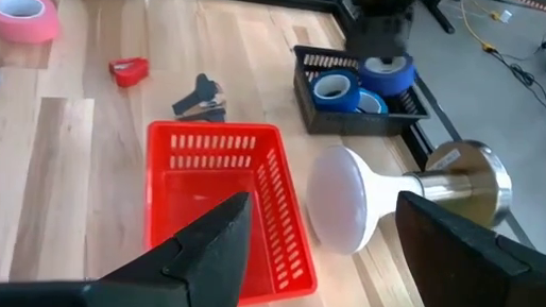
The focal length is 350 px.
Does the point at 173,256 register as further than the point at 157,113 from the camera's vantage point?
No

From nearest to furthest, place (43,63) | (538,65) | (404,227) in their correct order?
(404,227) < (43,63) < (538,65)

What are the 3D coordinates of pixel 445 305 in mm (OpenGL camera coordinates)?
(40, -35, -77)

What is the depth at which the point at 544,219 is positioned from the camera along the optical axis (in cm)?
173.9

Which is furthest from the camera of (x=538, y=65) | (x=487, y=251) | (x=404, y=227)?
(x=538, y=65)

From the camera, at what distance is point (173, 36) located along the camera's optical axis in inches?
17.77

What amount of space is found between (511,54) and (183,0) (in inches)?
128.50

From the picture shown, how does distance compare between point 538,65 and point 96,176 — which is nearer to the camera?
point 96,176

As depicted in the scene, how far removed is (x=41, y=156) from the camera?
1.011ft

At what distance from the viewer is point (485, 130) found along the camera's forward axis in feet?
6.87

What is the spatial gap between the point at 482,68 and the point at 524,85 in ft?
1.24

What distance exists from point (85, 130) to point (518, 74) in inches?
129.60

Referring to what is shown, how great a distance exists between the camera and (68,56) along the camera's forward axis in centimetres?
38.4

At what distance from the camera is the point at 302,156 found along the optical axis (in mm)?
388

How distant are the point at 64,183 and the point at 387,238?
0.30 meters

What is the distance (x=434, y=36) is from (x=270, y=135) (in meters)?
2.93

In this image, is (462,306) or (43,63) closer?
(462,306)

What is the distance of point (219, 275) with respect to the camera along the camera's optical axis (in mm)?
76

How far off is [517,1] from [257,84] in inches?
174.85

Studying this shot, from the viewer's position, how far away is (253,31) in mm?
510

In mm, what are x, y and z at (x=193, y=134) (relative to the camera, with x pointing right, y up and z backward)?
(-68, 17, -306)

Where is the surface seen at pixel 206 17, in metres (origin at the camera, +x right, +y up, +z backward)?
(-0.094, 0.195, -0.496)

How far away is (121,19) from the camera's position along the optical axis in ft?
1.45
